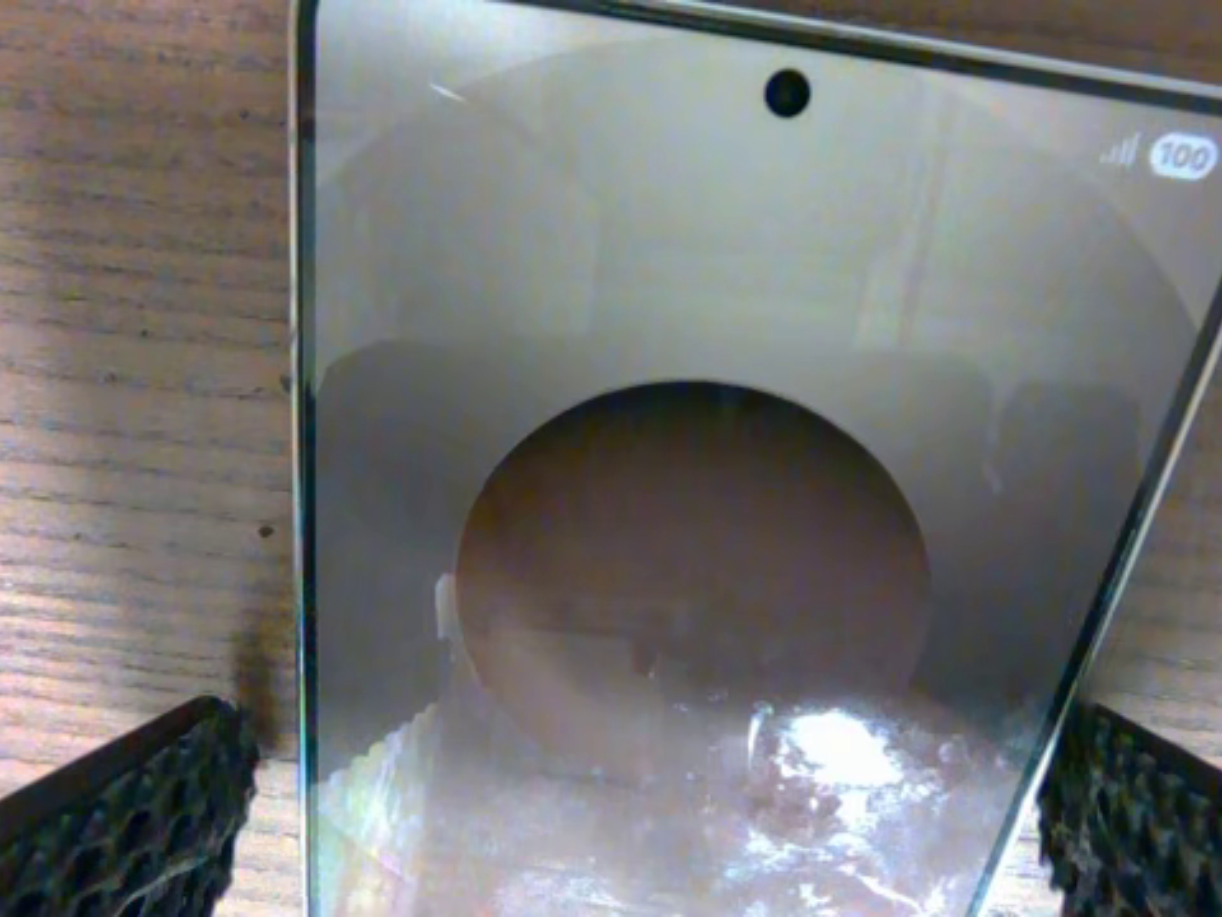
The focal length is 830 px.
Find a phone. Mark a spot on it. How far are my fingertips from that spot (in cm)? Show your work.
Where the fingertips would meet: pixel (644, 752), depth ≈ 9.5 cm
Phone: pixel (767, 281), depth ≈ 7.2 cm
Ahead = object depth − fingertip depth = 7.2 − 9.5 = -2.3 cm
Right of the fingertips ≈ 1.1 cm
Down from the fingertips ≈ -4.9 cm
Total distance = √(ahead² + right² + down²) = √((-2.3)² + 1.1² + (-4.9)²) = 5.5 cm
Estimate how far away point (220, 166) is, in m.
0.074
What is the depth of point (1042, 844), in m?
0.099
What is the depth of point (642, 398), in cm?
7.6
